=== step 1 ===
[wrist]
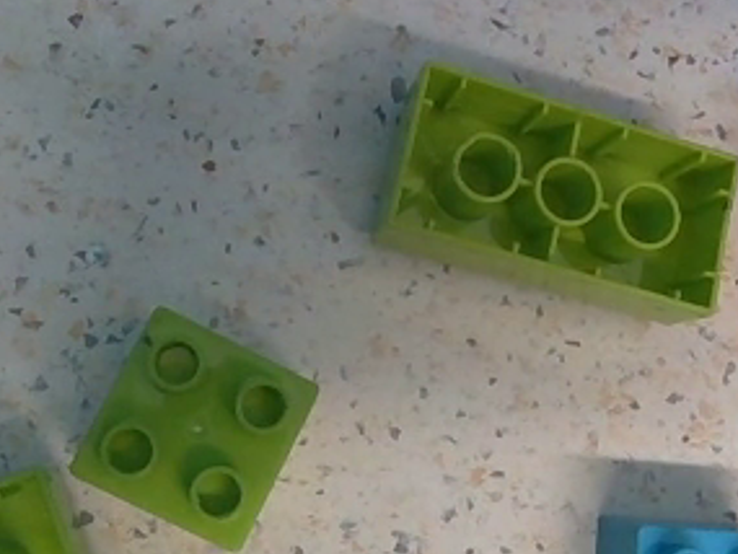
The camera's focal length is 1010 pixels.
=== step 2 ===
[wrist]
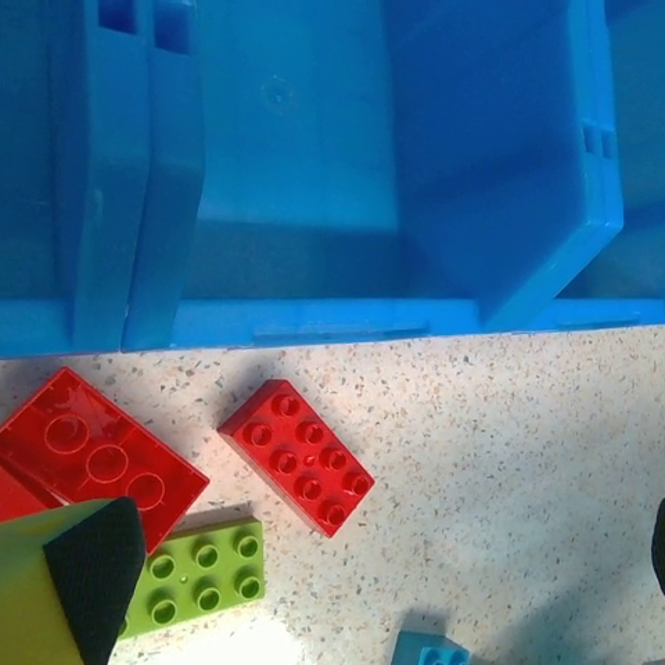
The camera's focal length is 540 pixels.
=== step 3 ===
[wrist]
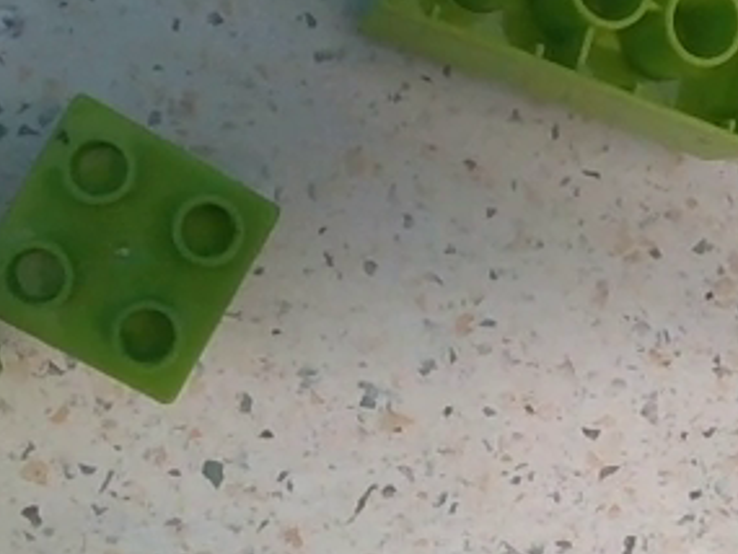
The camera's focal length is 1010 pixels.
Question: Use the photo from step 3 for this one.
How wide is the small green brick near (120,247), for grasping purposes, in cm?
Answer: I'd say 3.1 cm.

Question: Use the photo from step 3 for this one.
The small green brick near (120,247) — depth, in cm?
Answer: Roughly 13.4 cm from the viewpoint.

